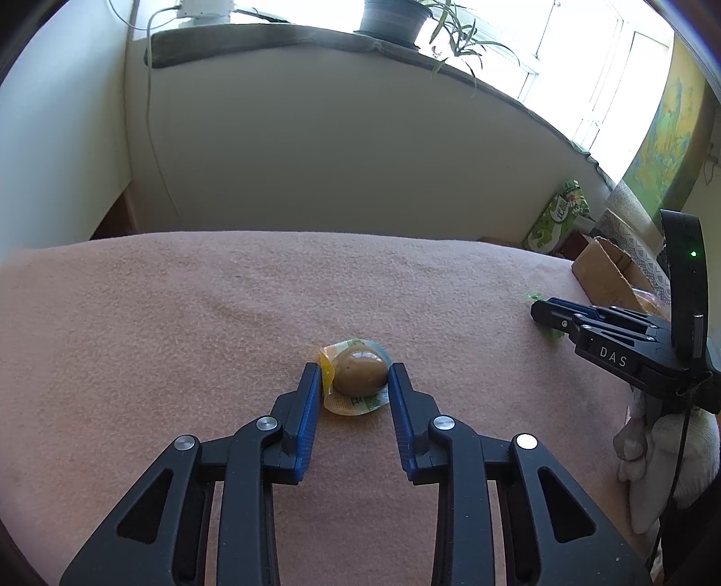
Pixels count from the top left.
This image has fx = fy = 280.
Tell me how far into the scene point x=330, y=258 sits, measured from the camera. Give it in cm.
Point x=330, y=258 sits 18.8 cm from the camera.
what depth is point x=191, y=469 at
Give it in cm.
Measured from the camera, point x=191, y=469 is 5.4 cm away.
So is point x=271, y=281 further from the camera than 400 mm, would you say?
no
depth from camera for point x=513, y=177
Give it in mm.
Point x=513, y=177 lies at roughly 640 mm from the camera.
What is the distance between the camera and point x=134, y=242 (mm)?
Point x=134, y=242 has a depth from the camera of 152 mm.
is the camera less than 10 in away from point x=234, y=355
yes
